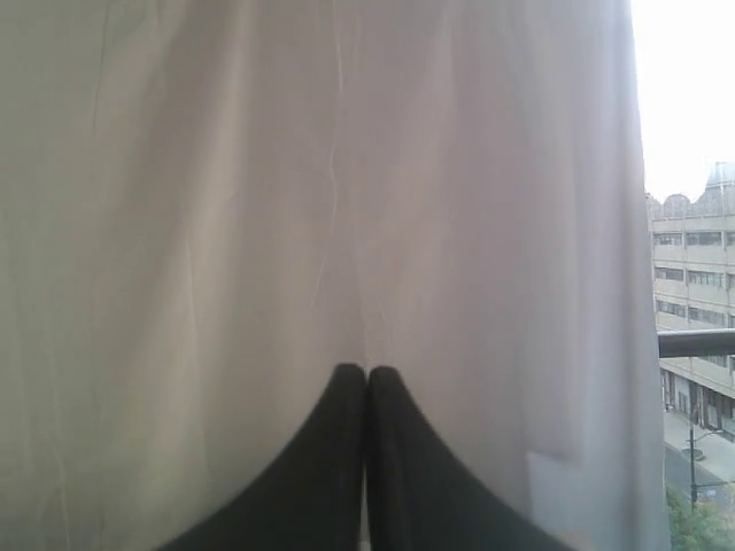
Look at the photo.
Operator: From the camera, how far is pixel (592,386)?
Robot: 31.9 in.
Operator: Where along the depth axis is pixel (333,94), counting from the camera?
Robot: 29.9 in.
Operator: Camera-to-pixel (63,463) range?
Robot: 33.3 in.
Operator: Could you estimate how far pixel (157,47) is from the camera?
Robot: 28.8 in.
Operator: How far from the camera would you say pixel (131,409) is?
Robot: 32.9 in.
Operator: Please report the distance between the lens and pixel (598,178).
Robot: 30.8 in.
